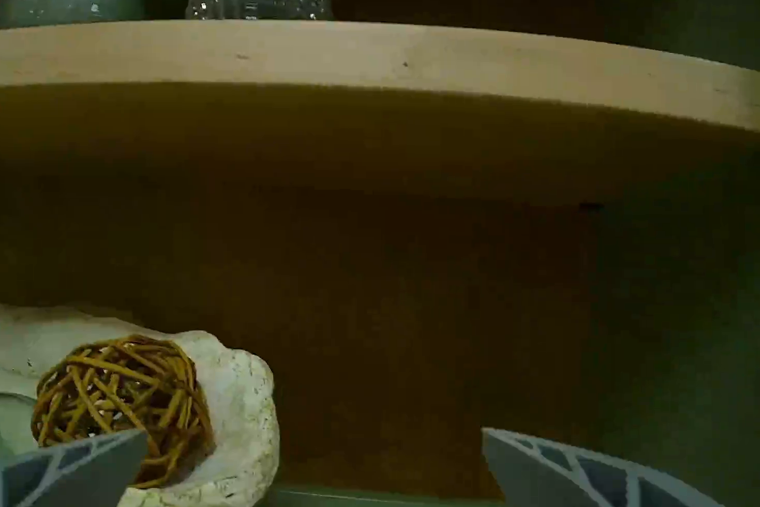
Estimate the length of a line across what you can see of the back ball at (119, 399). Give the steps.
Actual size ≈ 8.7 cm
Endpoints: (50, 369), (212, 440)
Apparent size = sqrt((212 - 50)^2 + (440 - 369)^2) = 177 px
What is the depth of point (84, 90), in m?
0.225
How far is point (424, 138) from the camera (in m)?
0.274
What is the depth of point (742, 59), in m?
0.238
